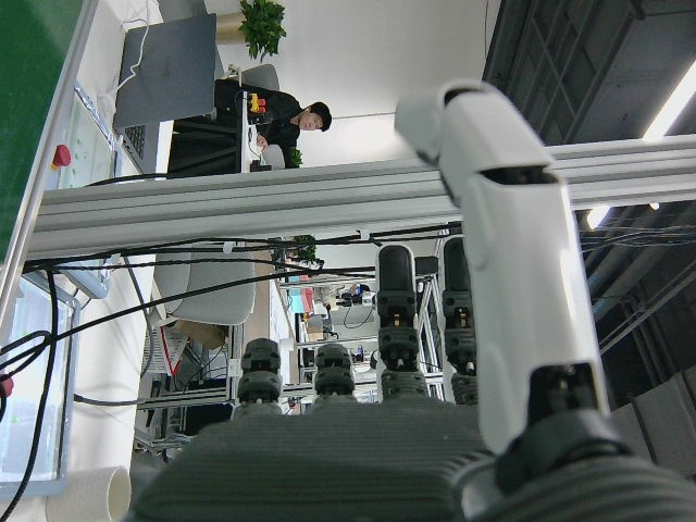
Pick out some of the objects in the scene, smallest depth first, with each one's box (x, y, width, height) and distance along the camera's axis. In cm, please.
green board: [0, 0, 82, 262]; 33.6 cm
aluminum profile beam: [28, 135, 668, 125]; 48.4 cm
white cylindrical roll: [46, 467, 86, 55]; 75.4 cm
gray laptop: [113, 14, 103, 159]; 115.7 cm

